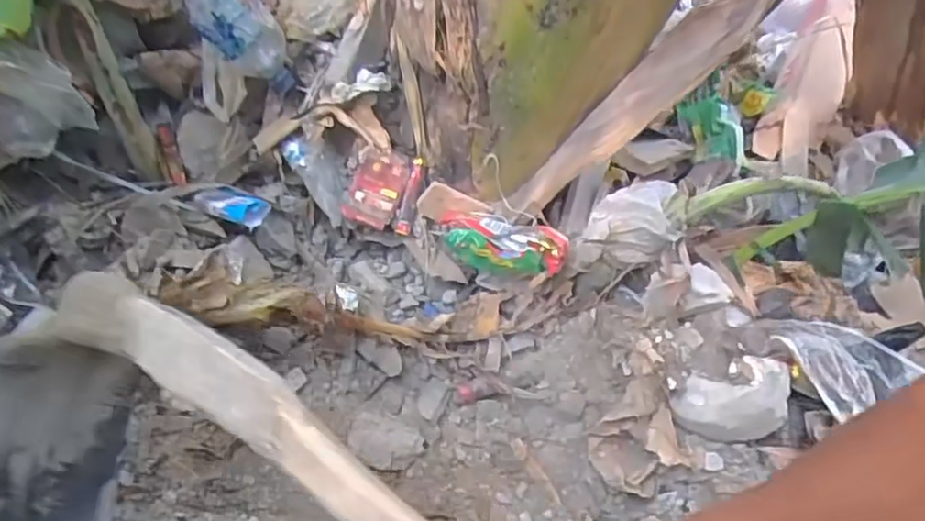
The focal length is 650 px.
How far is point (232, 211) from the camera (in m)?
0.91
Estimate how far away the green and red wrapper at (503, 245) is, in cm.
92.0
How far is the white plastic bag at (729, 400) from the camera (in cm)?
84.2
